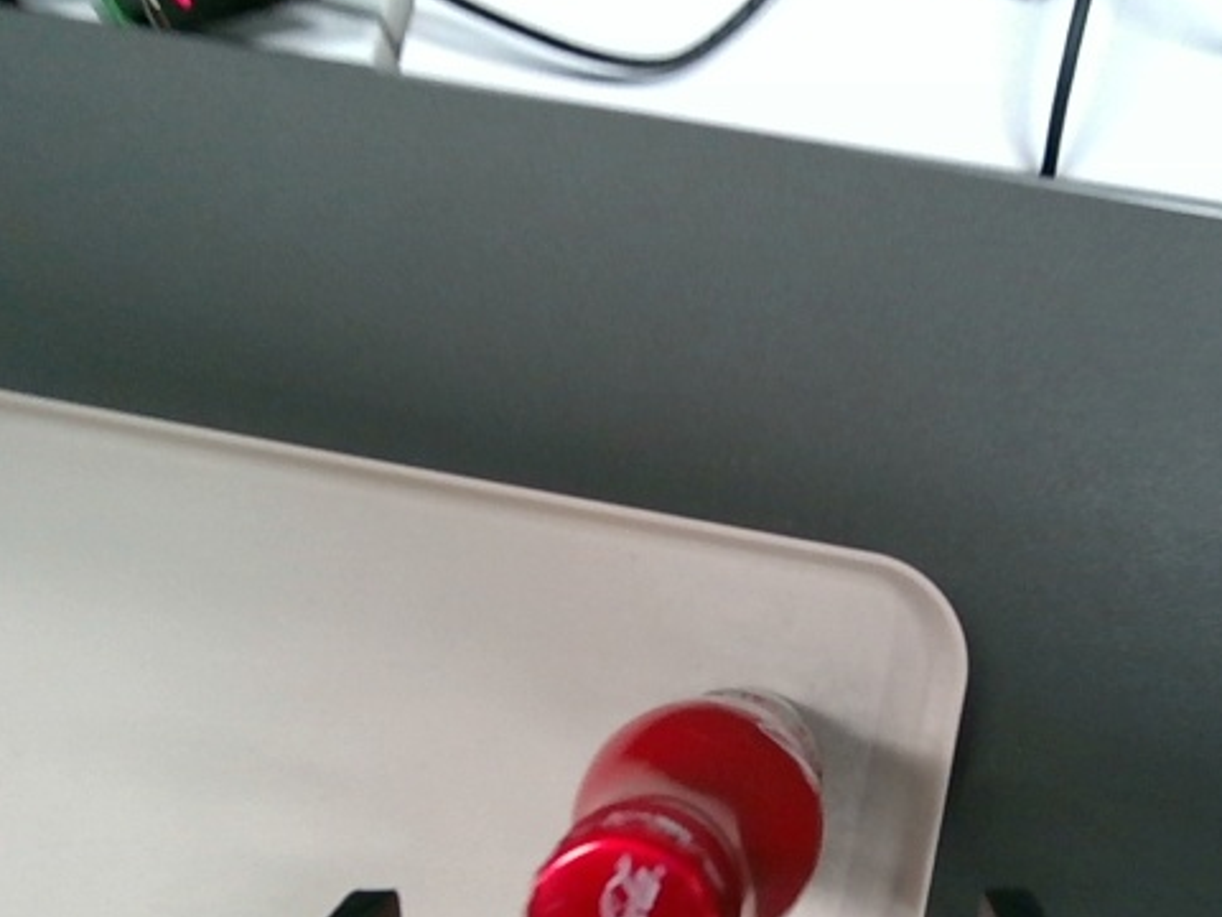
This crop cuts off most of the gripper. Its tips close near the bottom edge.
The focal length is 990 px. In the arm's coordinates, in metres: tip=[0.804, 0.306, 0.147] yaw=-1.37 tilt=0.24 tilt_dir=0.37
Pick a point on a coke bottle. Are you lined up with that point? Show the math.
Coke bottle: at (681, 852)
Going straight down, the gripper lands at: (681, 908)
Gap right in the picture ≈ 0.004 m
Gap up in the picture ≈ 0.013 m
Picture right, in the arm's axes = (cos(yaw), sin(yaw)) = (cos(-1.37), sin(-1.37)) = (0.199, -0.980)
Picture up, in the arm's axes = (-sin(yaw), cos(yaw)) = (0.980, 0.199)
Move = gap right × picture right + gap up × picture up = 0.004 × (0.199, -0.980) + 0.013 × (0.980, 0.199) = (0.014, -0.001) m
New position = tip + move = (0.804, 0.306) + (0.014, -0.001) = (0.818, 0.305) m
Distance to move = √(0.014² + (-0.001)²) = 0.014 m
Lined up (within 0.02 m)? 0.014 < 0.02, so yes
